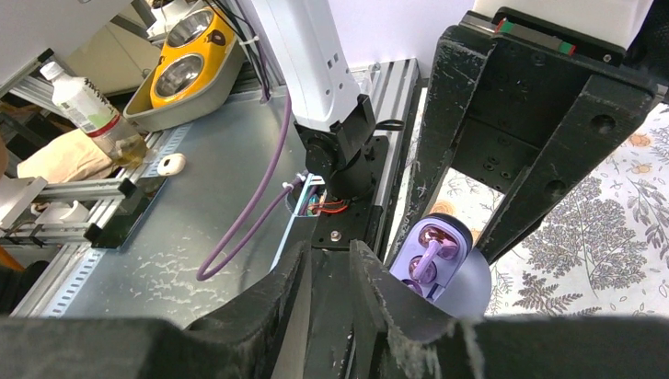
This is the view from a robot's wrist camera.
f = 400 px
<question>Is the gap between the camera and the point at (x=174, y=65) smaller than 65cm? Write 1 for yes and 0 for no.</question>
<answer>0</answer>
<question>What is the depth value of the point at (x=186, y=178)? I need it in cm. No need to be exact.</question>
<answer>72cm</answer>
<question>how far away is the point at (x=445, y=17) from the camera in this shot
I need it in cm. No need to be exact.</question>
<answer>66cm</answer>
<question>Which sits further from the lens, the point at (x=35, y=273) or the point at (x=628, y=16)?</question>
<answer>The point at (x=35, y=273)</answer>
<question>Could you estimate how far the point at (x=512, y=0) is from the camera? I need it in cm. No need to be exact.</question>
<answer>16cm</answer>
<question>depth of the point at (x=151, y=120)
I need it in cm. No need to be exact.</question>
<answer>84cm</answer>
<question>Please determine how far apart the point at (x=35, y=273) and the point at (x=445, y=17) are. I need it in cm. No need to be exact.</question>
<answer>87cm</answer>
